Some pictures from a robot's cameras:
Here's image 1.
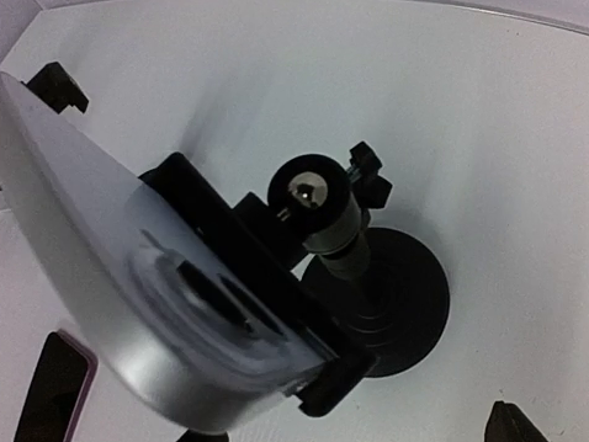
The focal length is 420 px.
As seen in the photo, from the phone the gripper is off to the right.
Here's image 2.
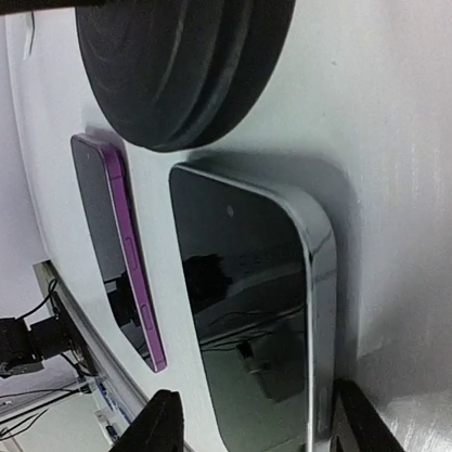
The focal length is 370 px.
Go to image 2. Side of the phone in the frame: left.
